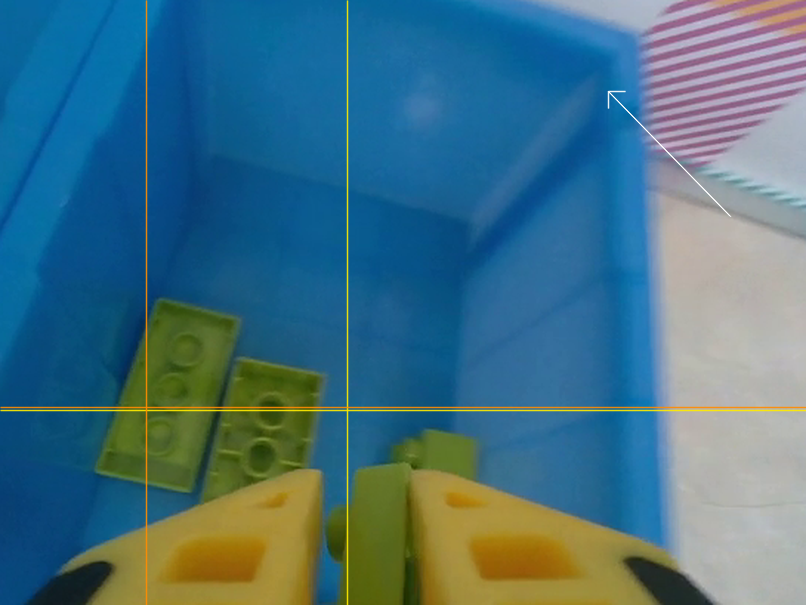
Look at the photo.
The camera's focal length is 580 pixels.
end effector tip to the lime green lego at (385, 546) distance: 13mm
